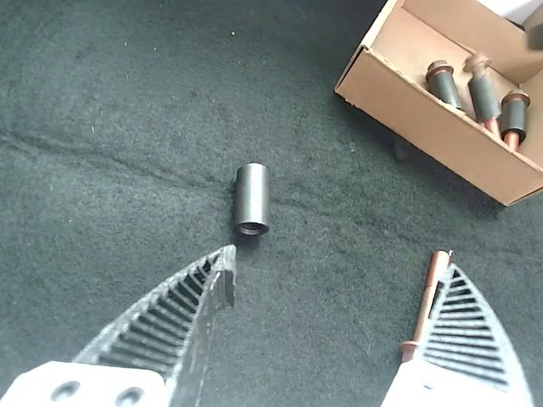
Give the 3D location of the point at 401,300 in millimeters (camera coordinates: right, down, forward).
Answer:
(77, 56, 215)

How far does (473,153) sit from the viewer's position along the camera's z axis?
0.845 feet

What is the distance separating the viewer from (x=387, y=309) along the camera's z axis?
210mm

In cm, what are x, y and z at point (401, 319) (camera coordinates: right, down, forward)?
(7.5, 6.5, 21.0)

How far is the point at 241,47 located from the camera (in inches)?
10.42

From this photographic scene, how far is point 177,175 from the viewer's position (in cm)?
20.5

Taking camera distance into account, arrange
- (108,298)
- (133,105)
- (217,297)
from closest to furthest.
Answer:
(217,297)
(108,298)
(133,105)

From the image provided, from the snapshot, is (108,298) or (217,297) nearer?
(217,297)

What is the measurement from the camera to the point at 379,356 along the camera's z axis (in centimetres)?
19.6

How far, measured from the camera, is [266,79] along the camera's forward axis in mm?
259

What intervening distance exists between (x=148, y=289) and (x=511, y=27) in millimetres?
346

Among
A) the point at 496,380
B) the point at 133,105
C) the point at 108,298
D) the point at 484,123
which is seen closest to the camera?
the point at 496,380

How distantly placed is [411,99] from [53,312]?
9.19 inches

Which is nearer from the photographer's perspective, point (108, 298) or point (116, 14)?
point (108, 298)

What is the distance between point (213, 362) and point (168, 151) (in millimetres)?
109

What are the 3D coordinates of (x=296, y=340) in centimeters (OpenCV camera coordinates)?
(1.6, 6.8, 18.6)

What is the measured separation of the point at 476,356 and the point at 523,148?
253mm

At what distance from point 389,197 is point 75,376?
0.693 ft

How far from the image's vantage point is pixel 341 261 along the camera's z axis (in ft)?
0.70

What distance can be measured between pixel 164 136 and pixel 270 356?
0.13 meters

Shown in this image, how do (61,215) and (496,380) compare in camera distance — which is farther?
(61,215)

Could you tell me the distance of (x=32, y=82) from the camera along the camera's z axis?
0.658 ft

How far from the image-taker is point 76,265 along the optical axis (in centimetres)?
16.9
